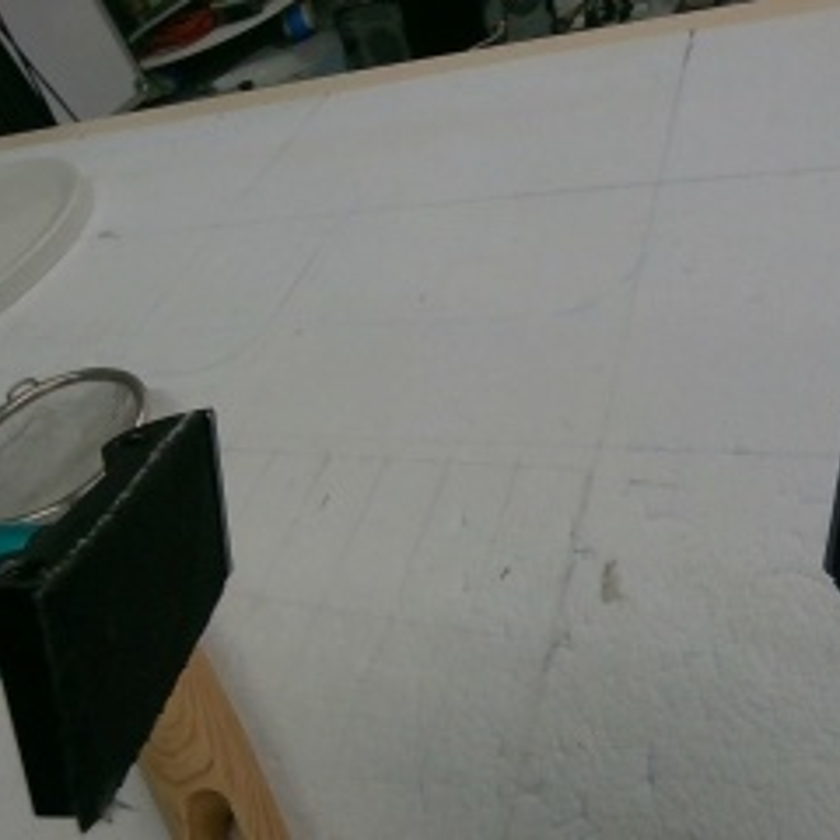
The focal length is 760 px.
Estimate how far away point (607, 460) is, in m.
0.193
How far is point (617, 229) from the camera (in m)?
0.258
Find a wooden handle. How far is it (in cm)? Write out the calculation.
Position in the image: (197, 761)
Edges: (152, 783), (248, 742)
Size in pixels = √((248 − 152)² + (783 − 742)²) = 104 px
Real size ≈ 2.0 cm
Depth = focal length × real size / size in pixels = 760 × 2.0 / 104 = 14.6 cm
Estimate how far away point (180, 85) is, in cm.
259.0
